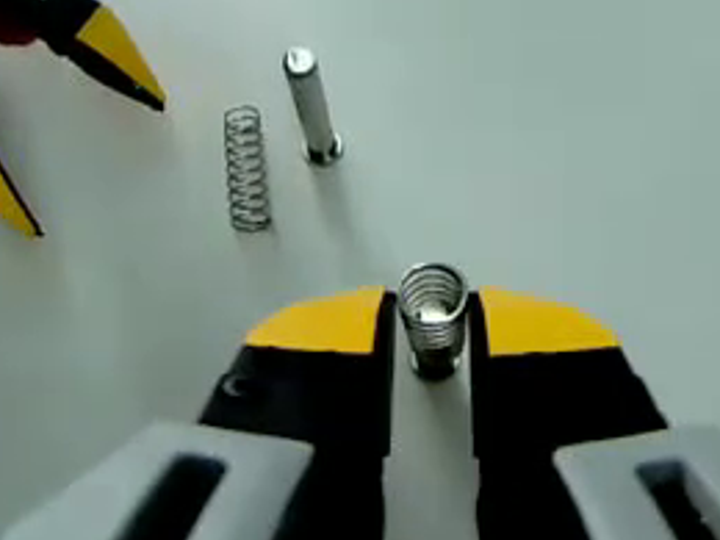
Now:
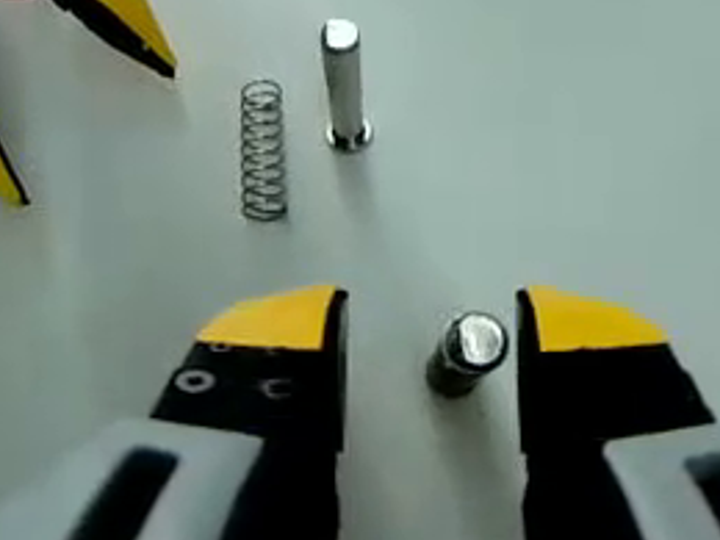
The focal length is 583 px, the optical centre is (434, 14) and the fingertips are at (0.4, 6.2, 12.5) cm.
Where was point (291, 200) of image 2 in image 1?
[275, 212]
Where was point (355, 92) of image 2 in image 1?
[322, 111]
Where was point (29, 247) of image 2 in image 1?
[45, 274]
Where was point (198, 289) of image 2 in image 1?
[200, 298]
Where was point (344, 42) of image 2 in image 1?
[303, 67]
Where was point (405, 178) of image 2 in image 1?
[376, 185]
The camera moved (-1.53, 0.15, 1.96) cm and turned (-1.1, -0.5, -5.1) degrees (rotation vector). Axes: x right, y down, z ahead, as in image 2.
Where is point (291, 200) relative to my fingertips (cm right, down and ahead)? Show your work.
Same point in image 1: (275, 212)
Lens distortion: too large to triangulate
Depth by eye ≈ 19.2 cm
Right of the camera ≈ -5.0 cm
Down from the camera ≈ 6.5 cm
Offset = (right, down, depth) − fingertips = (-5.0, 6.5, 19.2) − (0.4, 6.2, 12.5) = (-5.4, 0.3, 6.7) cm
Between the fingers? no
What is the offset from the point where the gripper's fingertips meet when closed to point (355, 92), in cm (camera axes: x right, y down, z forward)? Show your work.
Same point in image 1: (322, 111)
Lens distortion: small
Without the rotation = (322, 111) rotated by (1.1, 0.5, 5.1) degrees = (320, 89)
Parallax in x = 320 − 355 = -35 px
Pixels from centre = 320 − 434 = -114 px
Depth = (focal length × move right − pixels from centre × move ahead) / parallax = (583 × (-1.53) − (-114) × 1.96) / (-35) = (-891.99 − (-223.44)) / (-35) = -668.55 / (-35) = 19.1 cm
Right of the camera = (x − centre x) × depth / focal length = (355 − 434) × 19.1 / 583 = -2.6 cm
Down from the camera = (y − centre y) × depth / focal length = (92 − 14) × 19.1 / 583 = 2.6 cm
Offset = (right, down, depth) − fingertips = (-2.6, 2.6, 19.1) − (0.4, 6.2, 12.5) = (-3.0, -3.6, 6.6) cm
Between the fingers? no
